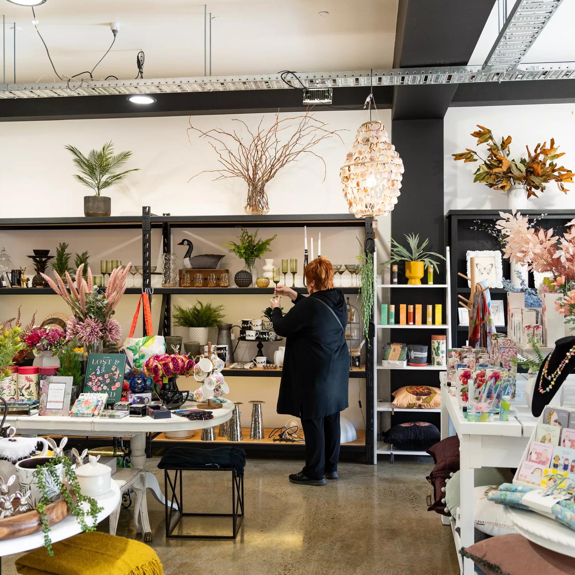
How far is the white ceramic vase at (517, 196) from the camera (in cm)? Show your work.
Edge pixels: (515, 184), (515, 210)
Real size ~ 22.8 cm
Apparent size = 210 - 184 = 26 px
Focal length ~ 580 px
Distance = focal length * real size / apparent size = 580 * 22.8 / 26 = 508.6 cm
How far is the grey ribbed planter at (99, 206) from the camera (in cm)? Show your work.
Edge pixels: (83, 206), (111, 206)
Real size ~ 24.6 cm
Apparent size = 111 - 83 = 28 px
Distance = focal length * real size / apparent size = 580 * 24.6 / 28 = 509.6 cm
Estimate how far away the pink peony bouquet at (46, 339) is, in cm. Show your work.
Edge pixels: (25, 340), (67, 340)
Real size ~ 23.5 cm
Apparent size = 67 - 25 = 42 px
Distance = focal length * real size / apparent size = 580 * 23.5 / 42 = 324.5 cm
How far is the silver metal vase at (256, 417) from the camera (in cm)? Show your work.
Edge pixels: (257, 400), (256, 439)
Real size ~ 33.5 cm
Apparent size = sqrt((257 - 256)**2 + (439 - 400)**2) = 39 px
Distance = focal length * real size / apparent size = 580 * 33.5 / 39 = 498.2 cm
